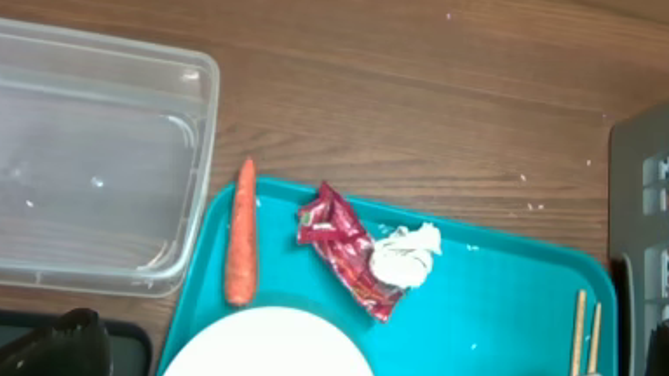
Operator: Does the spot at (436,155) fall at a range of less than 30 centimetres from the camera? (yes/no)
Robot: No.
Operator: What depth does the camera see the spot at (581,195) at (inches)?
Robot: 23.9 inches.
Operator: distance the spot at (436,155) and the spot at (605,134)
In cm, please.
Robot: 21.5 centimetres.
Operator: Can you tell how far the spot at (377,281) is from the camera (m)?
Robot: 0.517 metres.
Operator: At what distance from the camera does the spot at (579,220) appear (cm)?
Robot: 59.8 centimetres.
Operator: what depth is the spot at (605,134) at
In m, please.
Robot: 0.636 metres.
